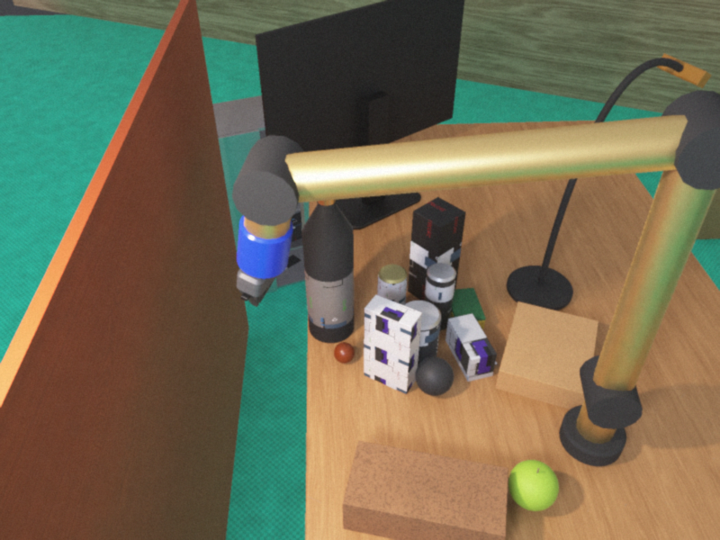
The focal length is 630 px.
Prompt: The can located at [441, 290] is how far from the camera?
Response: Roughly 114.8 cm from the viewpoint.

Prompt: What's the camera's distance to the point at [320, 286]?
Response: It's roughly 110.8 cm from the lens.

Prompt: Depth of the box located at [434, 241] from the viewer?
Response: Maybe 117.1 cm.

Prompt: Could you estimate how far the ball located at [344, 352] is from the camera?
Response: Roughly 113.6 cm from the viewpoint.

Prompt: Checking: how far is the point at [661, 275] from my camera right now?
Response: 76.6 cm or so.

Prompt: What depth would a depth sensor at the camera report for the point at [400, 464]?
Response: 92.0 cm, roughly.

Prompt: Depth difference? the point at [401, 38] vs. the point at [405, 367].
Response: My estimate is 28.7 cm.

